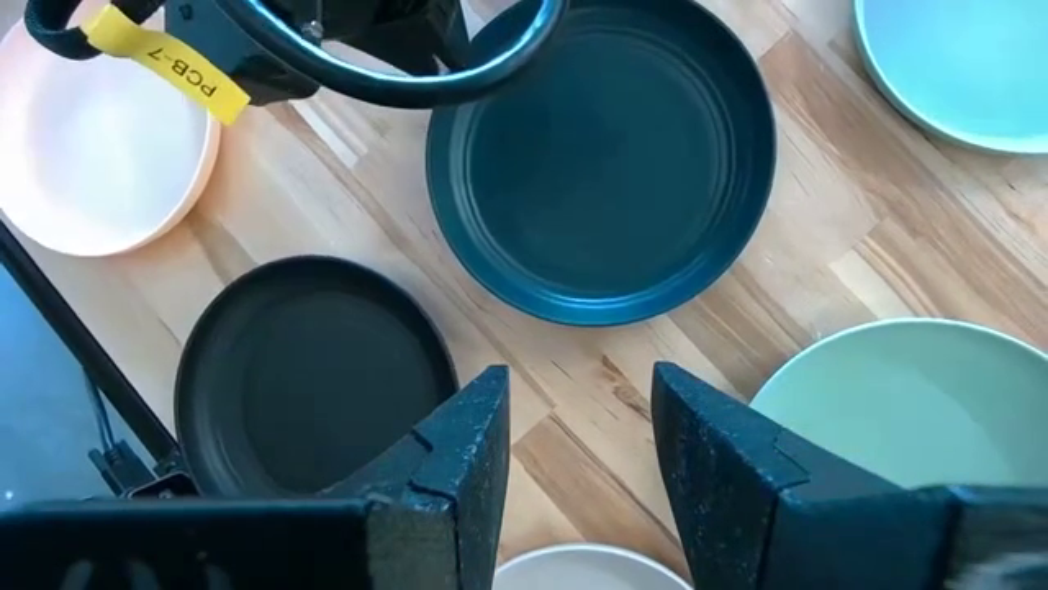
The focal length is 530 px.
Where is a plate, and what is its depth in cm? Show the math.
Position in the image: (606, 156)
Endpoints: (474, 277), (749, 55)
Span in pixels = sqrt((749 - 474)^2 + (277 - 55)^2) = 353 px
True span: about 19.7 cm
Distance from the camera = focal length * true span / span in pixels = 530 * 19.7 / 353 = 29.6 cm
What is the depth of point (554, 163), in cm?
32.8
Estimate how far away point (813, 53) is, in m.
0.313
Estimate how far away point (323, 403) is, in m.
0.356
